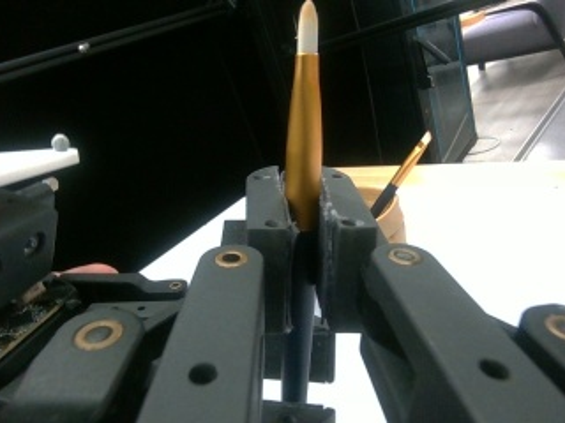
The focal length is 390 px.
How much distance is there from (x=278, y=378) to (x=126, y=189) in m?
1.082

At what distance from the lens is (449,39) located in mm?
1662

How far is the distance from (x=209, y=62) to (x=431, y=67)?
868mm

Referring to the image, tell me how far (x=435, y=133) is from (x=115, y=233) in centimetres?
126.4

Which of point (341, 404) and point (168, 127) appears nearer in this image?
point (341, 404)

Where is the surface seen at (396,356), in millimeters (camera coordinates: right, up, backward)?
(21, -27, -72)

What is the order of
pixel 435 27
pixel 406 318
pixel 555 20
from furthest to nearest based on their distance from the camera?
1. pixel 555 20
2. pixel 435 27
3. pixel 406 318

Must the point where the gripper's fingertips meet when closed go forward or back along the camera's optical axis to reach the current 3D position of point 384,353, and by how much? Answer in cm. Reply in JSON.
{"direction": "back", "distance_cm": 3.8}

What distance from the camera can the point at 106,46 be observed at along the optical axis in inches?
39.57

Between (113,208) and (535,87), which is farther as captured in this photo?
(535,87)

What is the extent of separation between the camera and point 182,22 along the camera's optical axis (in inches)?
45.65

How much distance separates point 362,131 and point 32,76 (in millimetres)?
1044

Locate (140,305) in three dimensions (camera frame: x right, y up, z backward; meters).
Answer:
(-0.048, -0.032, -0.127)

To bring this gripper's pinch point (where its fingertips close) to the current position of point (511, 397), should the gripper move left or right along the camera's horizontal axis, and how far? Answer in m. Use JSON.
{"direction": "right", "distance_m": 0.024}

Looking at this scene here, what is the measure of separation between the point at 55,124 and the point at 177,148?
0.354m

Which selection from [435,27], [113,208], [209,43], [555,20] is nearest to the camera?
[113,208]

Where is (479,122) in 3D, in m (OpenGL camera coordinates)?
(1.265, 0.575, -2.513)

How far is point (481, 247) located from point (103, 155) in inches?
39.19

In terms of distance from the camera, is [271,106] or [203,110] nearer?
[203,110]

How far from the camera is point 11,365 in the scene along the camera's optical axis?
0.109 meters

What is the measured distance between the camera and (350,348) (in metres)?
0.268

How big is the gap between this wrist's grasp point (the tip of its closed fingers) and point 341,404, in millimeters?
166

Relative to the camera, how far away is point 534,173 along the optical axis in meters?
0.426

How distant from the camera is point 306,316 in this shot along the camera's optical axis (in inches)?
4.02

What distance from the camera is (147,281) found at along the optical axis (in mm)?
154

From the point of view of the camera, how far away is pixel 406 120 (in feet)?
4.753

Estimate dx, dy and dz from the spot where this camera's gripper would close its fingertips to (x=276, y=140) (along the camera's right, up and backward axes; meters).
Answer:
(-0.030, 0.279, -1.351)
